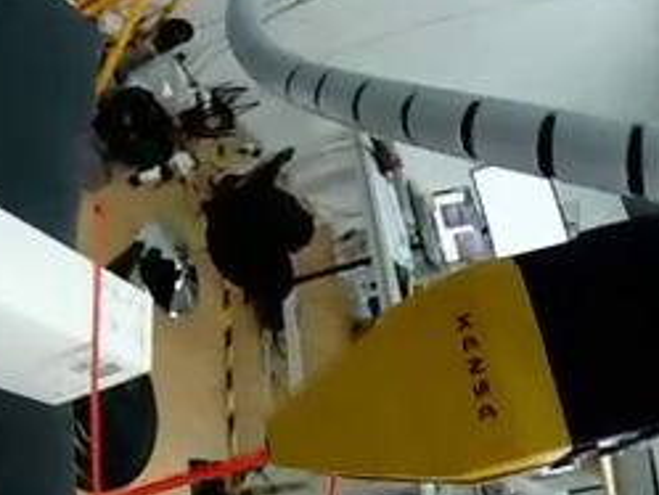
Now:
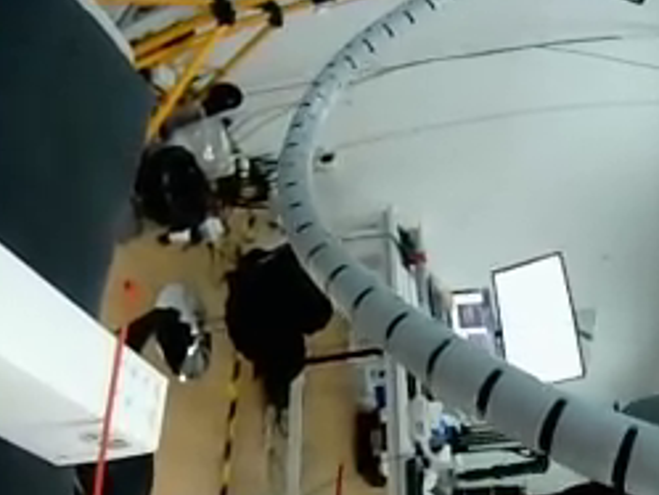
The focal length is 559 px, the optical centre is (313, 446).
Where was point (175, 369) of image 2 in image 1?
[165, 306]
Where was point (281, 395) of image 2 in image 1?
[275, 317]
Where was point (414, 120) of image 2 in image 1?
[371, 29]
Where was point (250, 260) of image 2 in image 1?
[224, 187]
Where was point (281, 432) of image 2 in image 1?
[280, 354]
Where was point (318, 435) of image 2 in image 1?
[317, 351]
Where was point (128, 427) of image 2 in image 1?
[118, 350]
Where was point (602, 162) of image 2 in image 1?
[569, 52]
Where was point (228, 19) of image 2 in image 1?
out of view
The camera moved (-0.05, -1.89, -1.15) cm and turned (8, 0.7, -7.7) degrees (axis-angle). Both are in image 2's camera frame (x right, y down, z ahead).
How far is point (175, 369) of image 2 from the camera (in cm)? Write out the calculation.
Same point in image 1: (165, 306)
Lens distortion: too large to triangulate
Estimated depth: about 195.7 cm
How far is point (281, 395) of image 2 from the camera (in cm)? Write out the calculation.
Same point in image 1: (275, 317)
Lens distortion: small
Corrected for the turn = (275, 317) rotated by (-8, -0.7, 7.7) degrees = (281, 393)
Disparity in y = 393 - 395 = -2 px, too small to triangulate
Estimated depth: about 276.7 cm
